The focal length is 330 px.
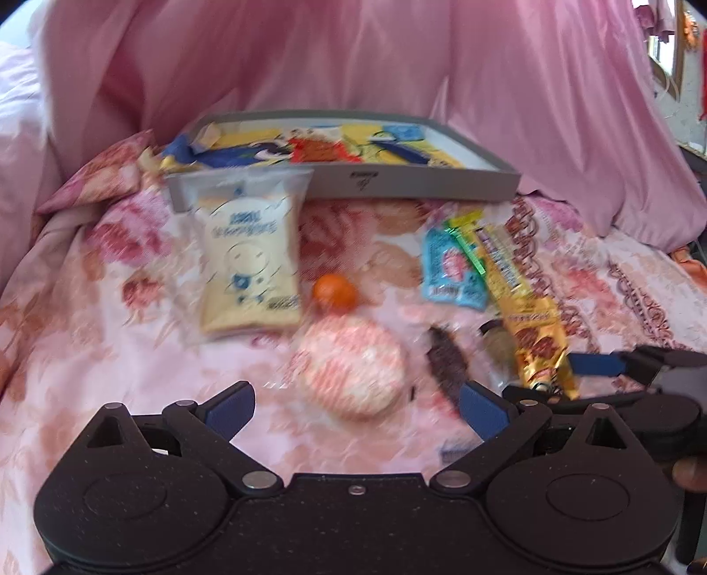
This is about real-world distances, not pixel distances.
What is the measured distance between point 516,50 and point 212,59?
0.541 m

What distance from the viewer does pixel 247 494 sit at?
5.1 centimetres

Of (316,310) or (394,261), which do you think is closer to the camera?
(316,310)

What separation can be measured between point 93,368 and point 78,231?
16.2 centimetres

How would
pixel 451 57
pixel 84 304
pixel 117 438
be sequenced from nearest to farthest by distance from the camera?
pixel 117 438
pixel 84 304
pixel 451 57

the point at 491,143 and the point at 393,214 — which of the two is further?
the point at 491,143

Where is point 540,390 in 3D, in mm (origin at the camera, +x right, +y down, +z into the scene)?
(125, 58, 195)

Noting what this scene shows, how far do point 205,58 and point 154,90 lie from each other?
0.115 meters

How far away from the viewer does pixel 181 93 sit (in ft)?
1.124

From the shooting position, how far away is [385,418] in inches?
7.73

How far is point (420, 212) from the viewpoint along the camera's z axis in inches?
12.34

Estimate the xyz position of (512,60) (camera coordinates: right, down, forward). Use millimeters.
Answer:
(293, -461, 442)

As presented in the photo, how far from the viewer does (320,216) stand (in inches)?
11.59

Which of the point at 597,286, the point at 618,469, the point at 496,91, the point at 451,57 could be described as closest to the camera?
the point at 618,469

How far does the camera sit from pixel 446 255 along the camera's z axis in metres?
0.308

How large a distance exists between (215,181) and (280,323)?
118 millimetres

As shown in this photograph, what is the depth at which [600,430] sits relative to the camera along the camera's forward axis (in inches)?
2.81

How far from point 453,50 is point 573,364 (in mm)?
513

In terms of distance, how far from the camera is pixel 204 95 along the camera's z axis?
0.394 m

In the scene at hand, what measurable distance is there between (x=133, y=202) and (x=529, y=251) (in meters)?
0.434

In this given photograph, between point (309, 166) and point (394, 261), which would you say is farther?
point (394, 261)

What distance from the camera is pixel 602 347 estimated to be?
0.861 feet

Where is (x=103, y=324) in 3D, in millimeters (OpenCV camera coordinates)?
(-209, 15, 214)
